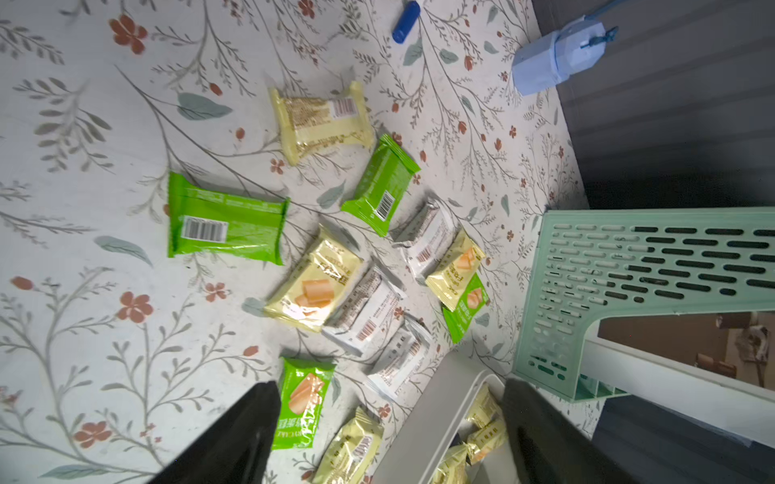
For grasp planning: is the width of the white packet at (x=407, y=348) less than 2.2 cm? No
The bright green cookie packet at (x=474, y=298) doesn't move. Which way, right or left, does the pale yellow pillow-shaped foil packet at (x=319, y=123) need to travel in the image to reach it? Right
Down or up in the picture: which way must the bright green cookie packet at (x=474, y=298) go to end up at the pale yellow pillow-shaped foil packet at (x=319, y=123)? Up
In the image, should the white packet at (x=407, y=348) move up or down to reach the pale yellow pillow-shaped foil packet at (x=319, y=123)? Up
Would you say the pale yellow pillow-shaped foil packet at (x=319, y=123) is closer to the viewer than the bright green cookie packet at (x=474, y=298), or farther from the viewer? Closer
